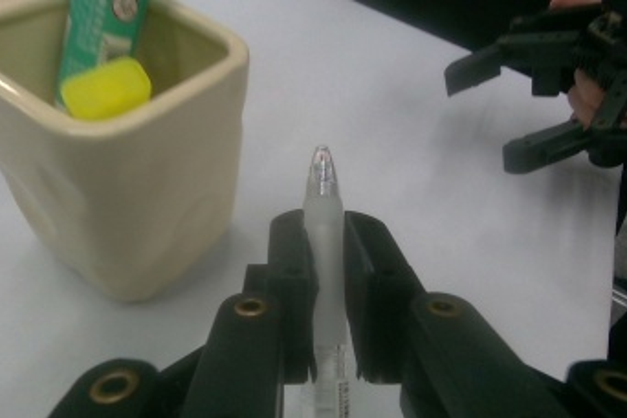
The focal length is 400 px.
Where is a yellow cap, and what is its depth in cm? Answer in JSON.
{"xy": [103, 92], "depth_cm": 11.1}
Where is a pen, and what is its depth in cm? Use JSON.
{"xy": [325, 393], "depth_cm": 8.1}
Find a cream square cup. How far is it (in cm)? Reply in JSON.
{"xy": [121, 182], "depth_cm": 12.4}
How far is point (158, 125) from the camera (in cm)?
12.0
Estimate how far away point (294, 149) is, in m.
0.28
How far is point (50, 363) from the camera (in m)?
0.17
